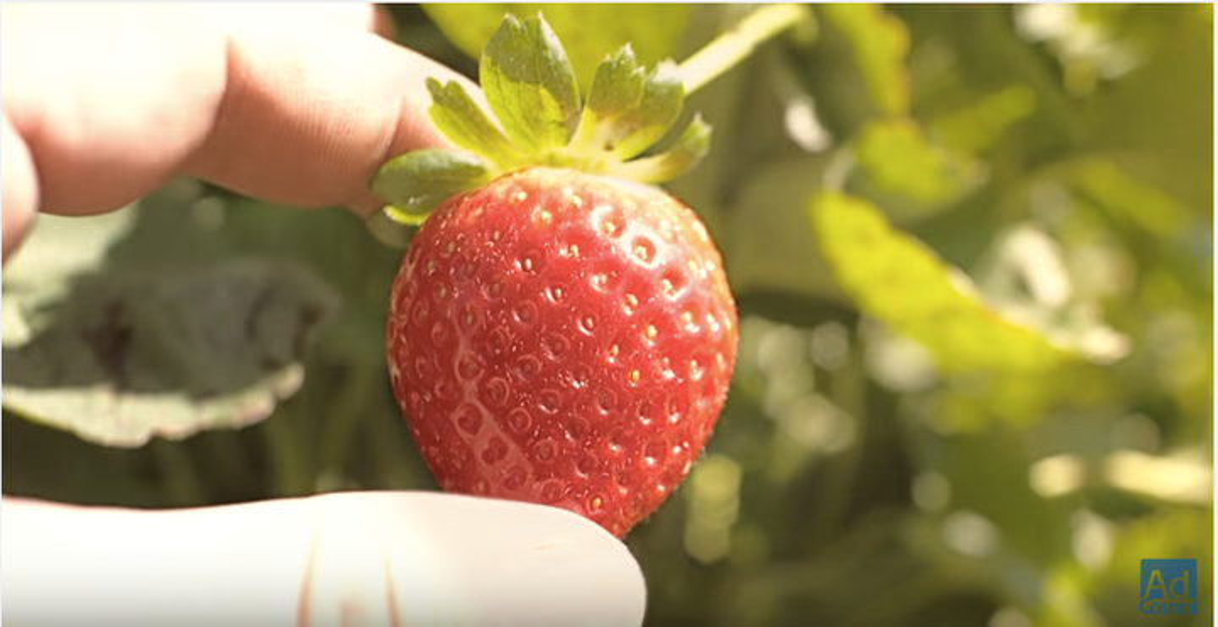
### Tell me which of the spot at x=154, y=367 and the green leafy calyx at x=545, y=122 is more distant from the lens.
the spot at x=154, y=367

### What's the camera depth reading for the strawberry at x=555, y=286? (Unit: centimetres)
roughly 16.7 centimeters

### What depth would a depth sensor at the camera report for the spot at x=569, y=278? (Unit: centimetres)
roughly 16.7 centimeters

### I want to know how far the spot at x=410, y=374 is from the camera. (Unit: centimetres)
roughly 17.3 centimeters

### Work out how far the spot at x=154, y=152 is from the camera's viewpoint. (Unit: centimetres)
roughly 17.9 centimeters

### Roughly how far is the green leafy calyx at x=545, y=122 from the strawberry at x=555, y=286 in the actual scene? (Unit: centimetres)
roughly 1.7 centimeters

